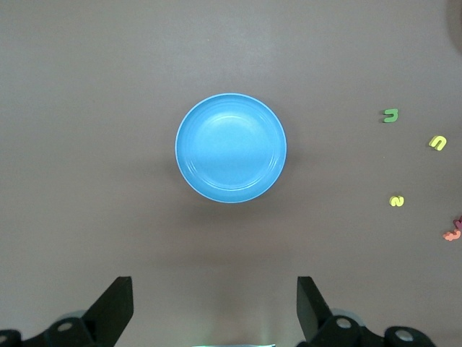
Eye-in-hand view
Operator: How much more must the gripper move forward for its fingers to be level with the blue plate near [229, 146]? No need to be exact.
Robot: 0.36 m
Operator: Looking through the wrist camera, do I go up or down to face the blue plate head-on?
Robot: up
